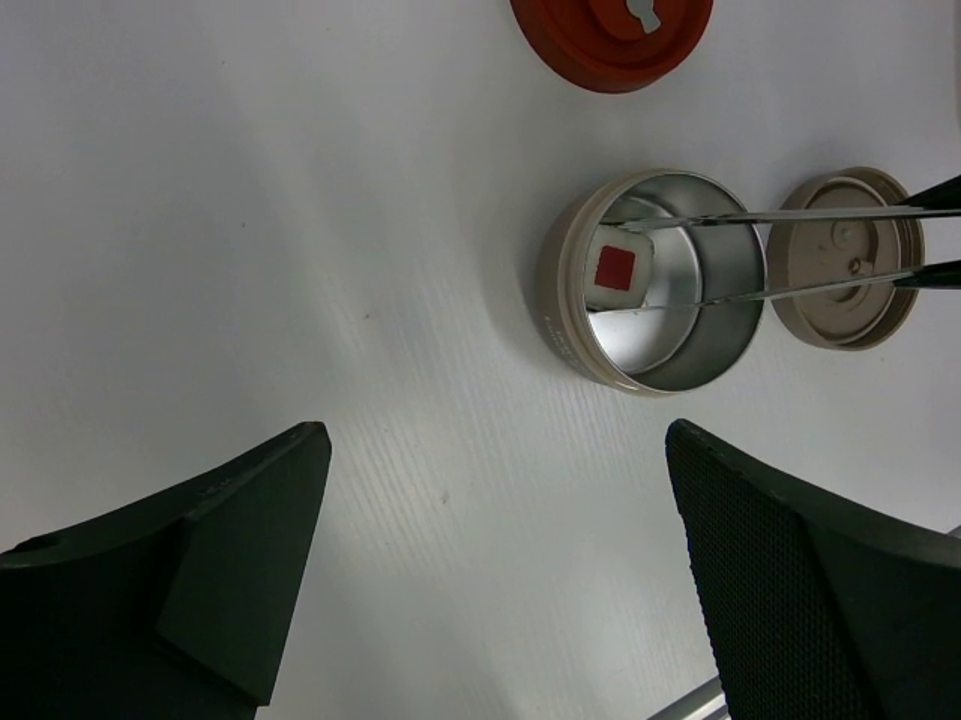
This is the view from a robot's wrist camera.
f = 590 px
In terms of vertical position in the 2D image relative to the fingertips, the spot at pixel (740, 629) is further down.
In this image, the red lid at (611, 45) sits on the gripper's right.
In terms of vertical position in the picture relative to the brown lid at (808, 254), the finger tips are further down.
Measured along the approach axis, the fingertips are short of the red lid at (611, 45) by 24.4 cm.
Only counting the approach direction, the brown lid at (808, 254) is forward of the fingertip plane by 21.0 cm.
